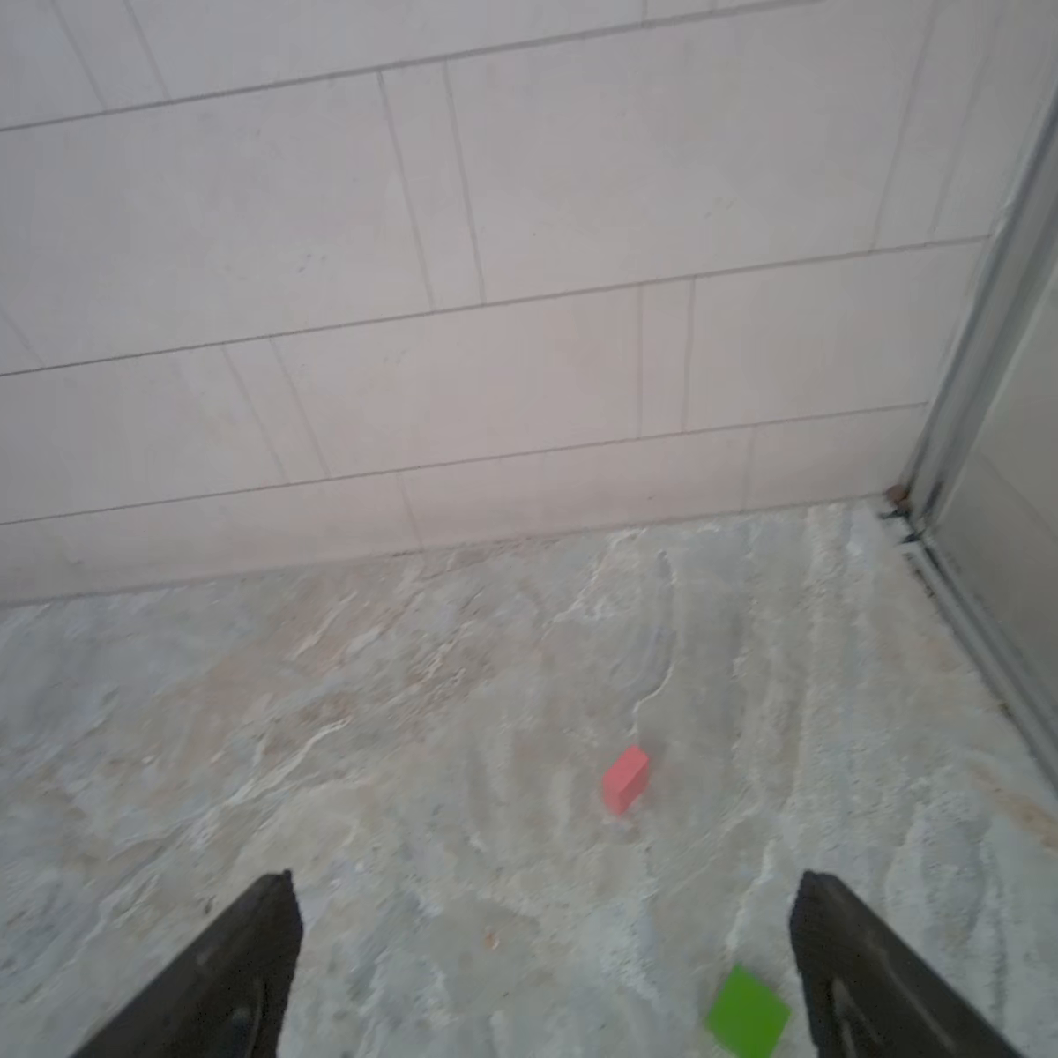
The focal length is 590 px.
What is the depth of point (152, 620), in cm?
53.3
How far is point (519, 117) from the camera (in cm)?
35.7
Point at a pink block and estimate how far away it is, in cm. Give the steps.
Position in the image: (625, 778)
Edges: (605, 803), (648, 755)
Size in pixels = √((648 - 605)² + (803 - 755)²) = 64 px
Actual size ≈ 3.8 cm
Distance from the camera = focal length × actual size / size in pixels = 590 × 3.8 / 64 = 35.0 cm
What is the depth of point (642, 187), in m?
0.384
